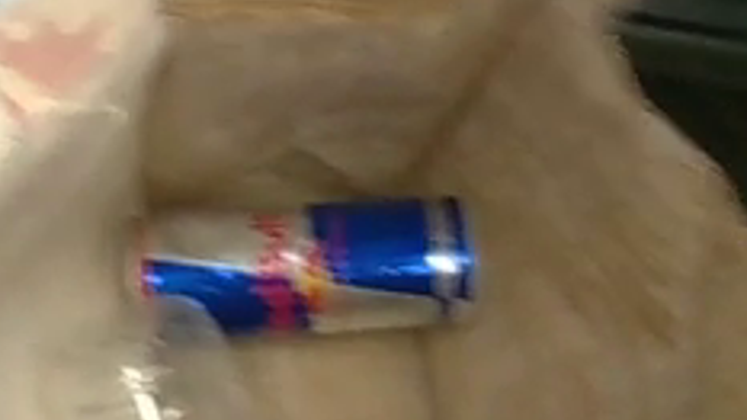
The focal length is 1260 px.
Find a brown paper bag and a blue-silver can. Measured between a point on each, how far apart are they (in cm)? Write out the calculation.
Brown paper bag: at (597, 306), depth ≈ 48.0 cm
Blue-silver can: at (309, 267), depth ≈ 48.1 cm
Difference in the image plane ≈ 11.1 cm
Depth difference = 48.1 - 48.0 = 0.1 cm
Total distance = √(difference in the image plane² + depth difference²) = √(11.1² + 0.1²) = 11.1 cm
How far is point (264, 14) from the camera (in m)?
0.333
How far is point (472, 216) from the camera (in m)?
0.507
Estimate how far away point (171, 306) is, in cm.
46.3
